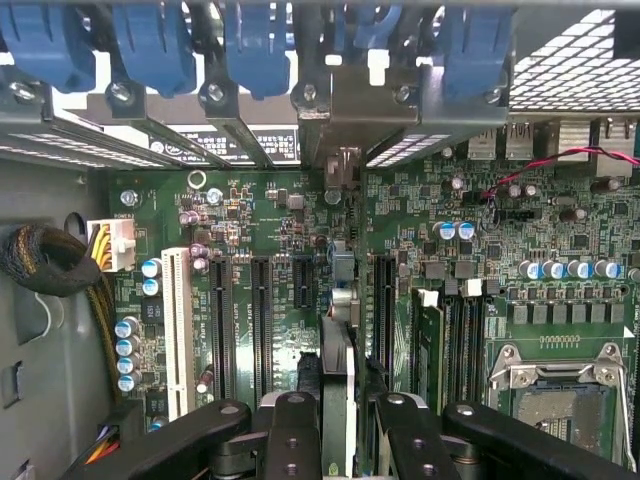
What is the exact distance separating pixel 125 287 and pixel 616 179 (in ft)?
0.814

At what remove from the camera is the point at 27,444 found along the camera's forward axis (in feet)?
0.481

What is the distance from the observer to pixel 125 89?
0.083 meters

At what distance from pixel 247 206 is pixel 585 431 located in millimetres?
217

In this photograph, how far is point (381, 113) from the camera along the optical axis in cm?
8.8

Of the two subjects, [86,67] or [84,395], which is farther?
[84,395]

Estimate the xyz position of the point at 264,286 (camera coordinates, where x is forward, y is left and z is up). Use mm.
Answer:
(198, 27, -21)

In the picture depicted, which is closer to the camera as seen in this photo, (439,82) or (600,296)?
(439,82)

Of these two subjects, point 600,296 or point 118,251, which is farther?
point 600,296

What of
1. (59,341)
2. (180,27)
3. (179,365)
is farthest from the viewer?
(179,365)

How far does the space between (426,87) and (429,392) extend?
14.8 cm

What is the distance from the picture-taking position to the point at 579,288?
8.06 inches

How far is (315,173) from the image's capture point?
0.641ft

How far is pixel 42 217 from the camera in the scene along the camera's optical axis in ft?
0.509

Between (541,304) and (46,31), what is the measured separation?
0.220 metres

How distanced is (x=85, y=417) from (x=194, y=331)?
0.061 meters

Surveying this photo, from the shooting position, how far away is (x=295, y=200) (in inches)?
7.64

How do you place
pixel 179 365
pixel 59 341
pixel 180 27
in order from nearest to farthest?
pixel 180 27, pixel 59 341, pixel 179 365

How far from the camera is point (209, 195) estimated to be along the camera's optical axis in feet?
0.634

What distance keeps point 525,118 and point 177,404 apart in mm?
206

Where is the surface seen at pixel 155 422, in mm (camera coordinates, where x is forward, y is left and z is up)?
(198, 83, -90)

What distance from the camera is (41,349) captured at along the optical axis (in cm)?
15.5

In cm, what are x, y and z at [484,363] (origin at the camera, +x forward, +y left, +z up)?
(20.6, -8.7, -6.3)
